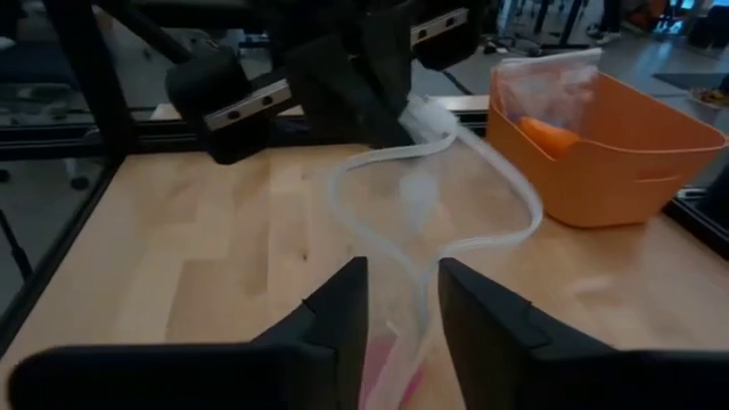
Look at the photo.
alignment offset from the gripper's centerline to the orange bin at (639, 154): right: 26.5 cm, then down: 2.5 cm
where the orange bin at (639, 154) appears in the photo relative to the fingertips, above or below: above
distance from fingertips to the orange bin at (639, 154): 38.0 cm
